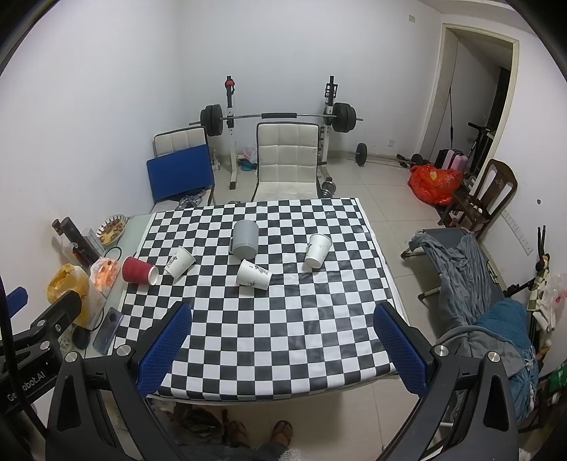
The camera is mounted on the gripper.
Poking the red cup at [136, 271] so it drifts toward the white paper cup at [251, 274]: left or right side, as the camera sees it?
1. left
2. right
1
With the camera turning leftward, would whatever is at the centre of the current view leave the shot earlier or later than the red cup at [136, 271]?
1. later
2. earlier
2
